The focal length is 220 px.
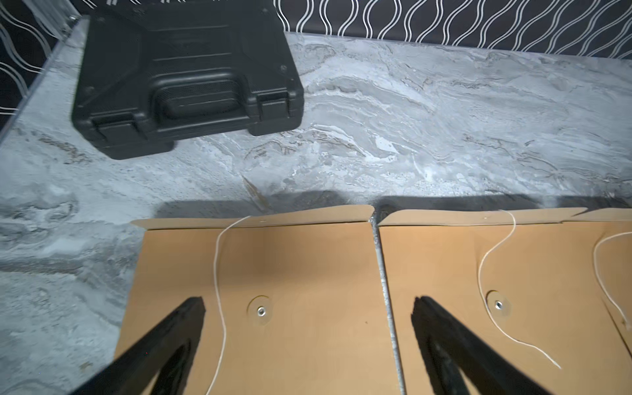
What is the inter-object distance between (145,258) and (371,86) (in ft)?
1.196

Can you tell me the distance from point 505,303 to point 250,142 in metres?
0.335

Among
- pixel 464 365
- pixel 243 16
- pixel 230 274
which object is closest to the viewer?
pixel 464 365

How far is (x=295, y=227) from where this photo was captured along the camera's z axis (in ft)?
0.795

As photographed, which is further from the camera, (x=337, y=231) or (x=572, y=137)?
(x=572, y=137)

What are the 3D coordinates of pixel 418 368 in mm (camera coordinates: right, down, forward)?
(98, 154, 200)

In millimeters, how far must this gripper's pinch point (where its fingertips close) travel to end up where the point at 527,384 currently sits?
67

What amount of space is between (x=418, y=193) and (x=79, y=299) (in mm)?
366

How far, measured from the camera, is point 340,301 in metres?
0.216

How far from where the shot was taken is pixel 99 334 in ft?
0.619

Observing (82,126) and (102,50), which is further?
(102,50)

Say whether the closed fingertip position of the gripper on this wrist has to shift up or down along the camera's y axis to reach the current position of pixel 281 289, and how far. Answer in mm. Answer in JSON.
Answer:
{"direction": "down", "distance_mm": 43}

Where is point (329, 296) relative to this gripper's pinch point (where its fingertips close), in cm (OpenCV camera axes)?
(1.8, 5.0, 12.1)

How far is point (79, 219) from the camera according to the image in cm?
22.5

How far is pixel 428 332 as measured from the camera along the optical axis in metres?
0.087

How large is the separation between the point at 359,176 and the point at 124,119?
0.257 m

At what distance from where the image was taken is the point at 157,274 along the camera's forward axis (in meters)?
0.209

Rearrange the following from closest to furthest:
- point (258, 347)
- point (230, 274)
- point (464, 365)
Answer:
point (464, 365), point (258, 347), point (230, 274)

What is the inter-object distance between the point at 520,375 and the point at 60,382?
29.4 cm

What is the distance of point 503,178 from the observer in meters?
0.307

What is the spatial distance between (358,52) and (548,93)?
1.166 feet

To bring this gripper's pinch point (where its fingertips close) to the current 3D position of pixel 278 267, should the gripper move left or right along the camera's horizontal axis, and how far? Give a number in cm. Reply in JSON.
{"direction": "left", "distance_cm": 3.3}

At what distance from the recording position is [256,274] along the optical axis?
218 mm

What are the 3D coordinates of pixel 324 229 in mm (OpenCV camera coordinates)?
(14, 43, 243)

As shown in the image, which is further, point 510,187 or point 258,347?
point 510,187

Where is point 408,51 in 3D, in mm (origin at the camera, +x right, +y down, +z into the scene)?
(178, -233, 406)

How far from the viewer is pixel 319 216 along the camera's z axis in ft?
0.767
